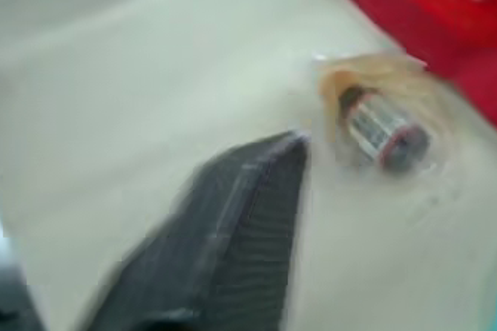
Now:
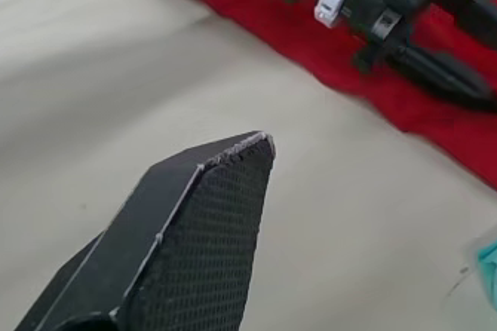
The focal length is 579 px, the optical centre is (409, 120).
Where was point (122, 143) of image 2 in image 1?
[161, 54]
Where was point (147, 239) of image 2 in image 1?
on the gripper
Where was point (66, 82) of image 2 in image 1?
out of view
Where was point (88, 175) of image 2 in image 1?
[129, 81]
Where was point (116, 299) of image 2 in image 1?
on the gripper
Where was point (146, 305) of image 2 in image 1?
on the gripper
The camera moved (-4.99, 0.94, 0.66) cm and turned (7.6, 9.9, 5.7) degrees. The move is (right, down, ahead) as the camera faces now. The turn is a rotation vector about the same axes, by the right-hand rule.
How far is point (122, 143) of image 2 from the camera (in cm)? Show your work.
In image 1: (161, 54)
Lens distortion: small
Without the rotation = (161, 54) rotated by (-7.6, -9.9, -5.7) degrees = (31, 161)
Disparity in x = 31 - 122 = -91 px
Pixels from centre = 31 - 409 = -378 px
Depth = (focal length · move right - pixels from centre · move ahead) / disparity = (579 · (-4.99) - (-378) · 0.66) / (-91) = (-2889.21 - (-249.48)) / (-91) = -2639.73 / (-91) = 29.0 cm
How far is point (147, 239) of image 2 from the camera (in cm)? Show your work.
In image 1: it moves with the camera, so can't triangulate
Depth ≈ 6.4 cm
